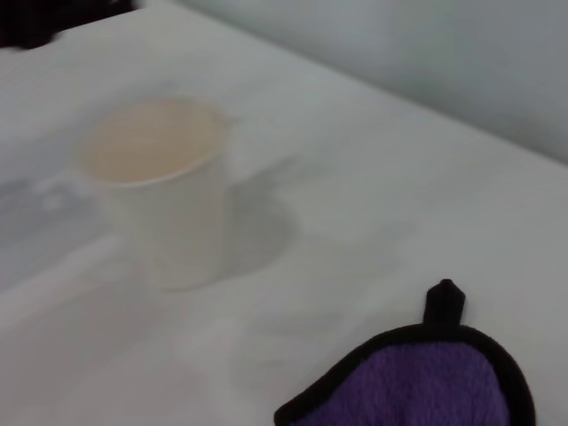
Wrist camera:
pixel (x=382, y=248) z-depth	0.339 metres
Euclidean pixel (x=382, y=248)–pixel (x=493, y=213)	0.080 metres
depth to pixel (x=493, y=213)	0.356 metres
